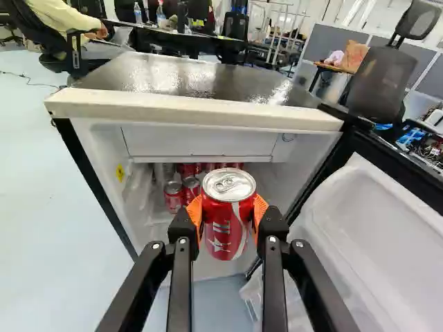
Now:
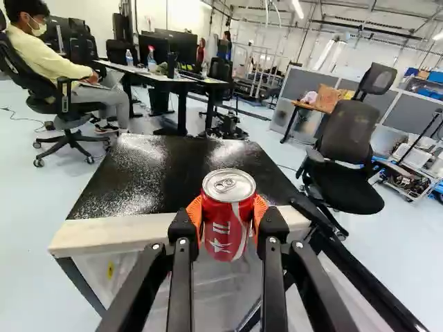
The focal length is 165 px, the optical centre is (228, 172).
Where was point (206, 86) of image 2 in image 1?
[219, 46]
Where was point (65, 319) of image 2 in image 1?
[86, 256]
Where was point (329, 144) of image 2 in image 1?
[355, 100]
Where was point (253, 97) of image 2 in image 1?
[270, 64]
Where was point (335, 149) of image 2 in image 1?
[362, 105]
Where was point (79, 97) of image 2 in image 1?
[89, 53]
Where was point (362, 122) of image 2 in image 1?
[395, 73]
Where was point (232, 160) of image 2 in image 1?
[250, 79]
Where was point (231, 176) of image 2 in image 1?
moved
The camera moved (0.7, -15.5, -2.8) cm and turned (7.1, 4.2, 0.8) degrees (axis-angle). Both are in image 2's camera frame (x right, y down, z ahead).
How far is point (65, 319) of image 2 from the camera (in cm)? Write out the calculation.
Same point in image 1: (86, 256)
Lens distortion: too large to triangulate
Depth by eye ≈ 67.9 cm
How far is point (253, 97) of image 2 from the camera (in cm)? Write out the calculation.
Same point in image 1: (270, 64)
Lens distortion: small
Corrected for the turn = (270, 64) rotated by (-7.1, -4.2, -0.8) degrees = (254, 92)
Shift in y = 92 − 97 = -5 px, too small to triangulate
Depth by eye ≈ 573.5 cm
